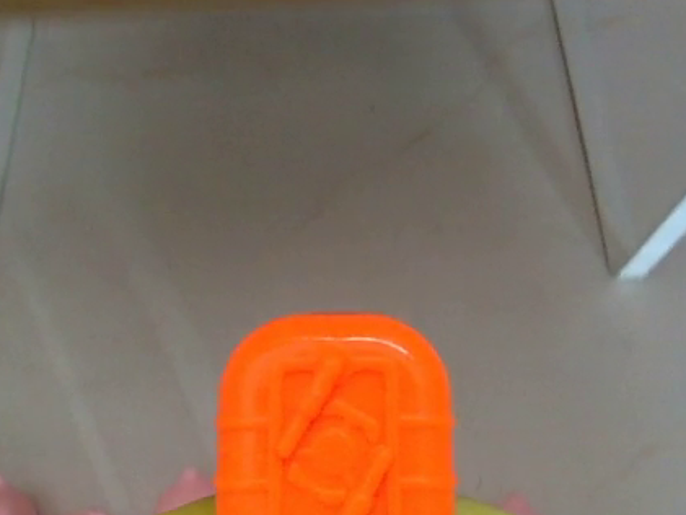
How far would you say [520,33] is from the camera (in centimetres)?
33.0

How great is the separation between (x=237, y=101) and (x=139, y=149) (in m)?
0.052

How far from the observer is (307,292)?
0.888ft

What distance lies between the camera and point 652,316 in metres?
0.262

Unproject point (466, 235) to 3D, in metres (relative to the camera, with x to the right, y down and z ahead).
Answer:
(0.054, -0.009, 0.280)

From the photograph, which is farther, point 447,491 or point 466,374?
point 466,374

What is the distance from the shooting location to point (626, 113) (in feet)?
1.006

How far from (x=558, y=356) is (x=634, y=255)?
0.162 feet

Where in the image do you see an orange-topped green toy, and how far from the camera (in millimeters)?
(334, 457), 63 millimeters

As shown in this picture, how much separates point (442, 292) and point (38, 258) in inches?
7.00

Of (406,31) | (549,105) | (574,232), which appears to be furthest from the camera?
(406,31)

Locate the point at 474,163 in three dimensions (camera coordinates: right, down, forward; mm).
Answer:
(60, -42, 297)

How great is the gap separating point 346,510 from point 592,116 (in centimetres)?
28.5

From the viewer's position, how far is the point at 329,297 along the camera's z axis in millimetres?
269

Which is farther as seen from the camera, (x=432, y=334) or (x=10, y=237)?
(x=10, y=237)

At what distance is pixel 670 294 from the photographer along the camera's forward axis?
10.46 inches

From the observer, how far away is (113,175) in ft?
0.984

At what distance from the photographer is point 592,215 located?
0.283 m
